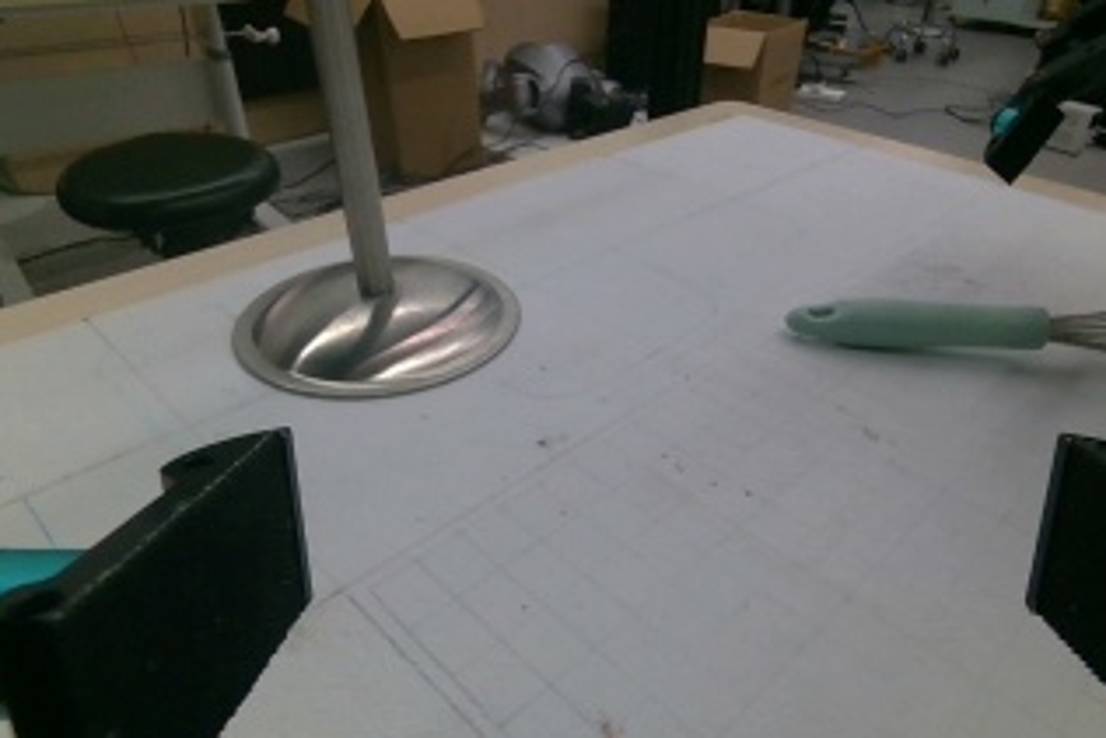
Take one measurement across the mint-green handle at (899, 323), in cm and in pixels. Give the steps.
Physical size: about 12.6 cm
Endpoints: (789, 323), (1048, 323)
Apparent size = 1048 - 789 = 259 px
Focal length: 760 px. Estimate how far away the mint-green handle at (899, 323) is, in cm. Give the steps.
Distance = focal length * physical size / apparent size = 760 * 12.6 / 259 = 37.0 cm
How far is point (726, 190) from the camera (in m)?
0.579
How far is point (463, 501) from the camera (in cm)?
30.1
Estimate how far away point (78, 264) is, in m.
1.809
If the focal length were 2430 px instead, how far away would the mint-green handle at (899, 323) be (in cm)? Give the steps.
Distance = focal length * physical size / apparent size = 2430 * 12.6 / 259 = 118.2 cm
